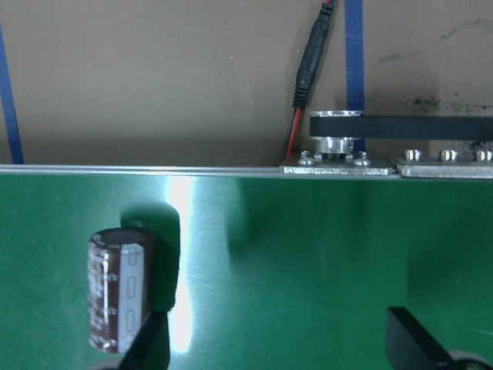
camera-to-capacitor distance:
160mm
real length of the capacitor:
59mm
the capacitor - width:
27mm
